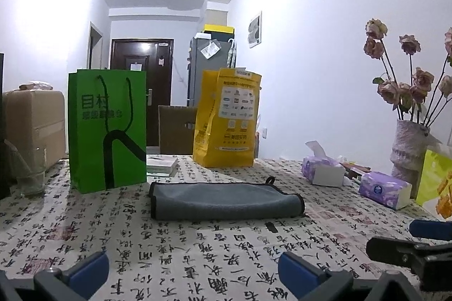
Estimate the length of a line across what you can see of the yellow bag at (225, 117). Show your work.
Physical size ≈ 19.1 cm
Edges: (196, 115), (256, 121)
Apparent size = √((256 - 196)² + (121 - 115)²) = 60 px
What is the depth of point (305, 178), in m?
0.770
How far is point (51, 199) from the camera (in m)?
0.502
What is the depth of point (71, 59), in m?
2.654
